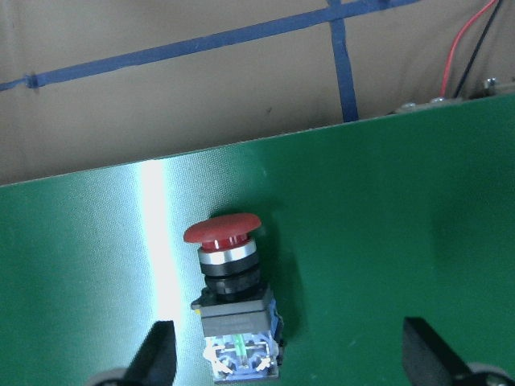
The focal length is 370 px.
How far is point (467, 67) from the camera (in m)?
0.246
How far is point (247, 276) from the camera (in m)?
0.187
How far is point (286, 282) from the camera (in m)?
0.206
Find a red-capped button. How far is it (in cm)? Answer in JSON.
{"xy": [222, 232], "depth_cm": 18.3}
